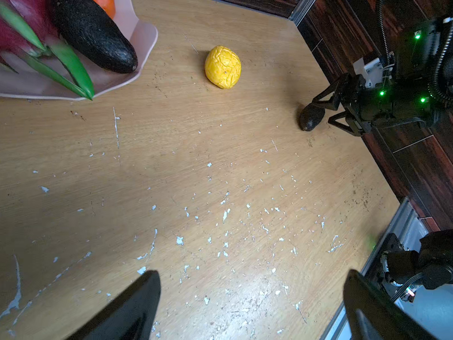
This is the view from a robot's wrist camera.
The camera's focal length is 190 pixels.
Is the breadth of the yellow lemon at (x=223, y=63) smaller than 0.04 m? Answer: no
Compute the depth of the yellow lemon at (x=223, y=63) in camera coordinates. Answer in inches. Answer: 13.4 in
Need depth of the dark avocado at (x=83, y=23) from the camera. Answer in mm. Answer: 187 mm
